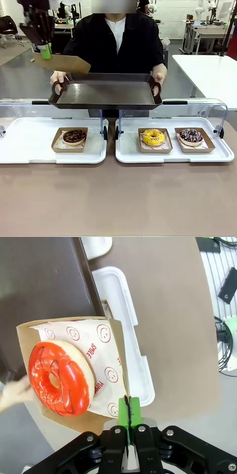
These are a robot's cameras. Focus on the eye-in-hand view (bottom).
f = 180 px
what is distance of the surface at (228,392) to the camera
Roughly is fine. Its depth is about 1.41 m.
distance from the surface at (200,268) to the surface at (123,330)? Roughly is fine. 0.31 m
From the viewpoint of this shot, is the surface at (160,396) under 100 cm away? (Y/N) Y
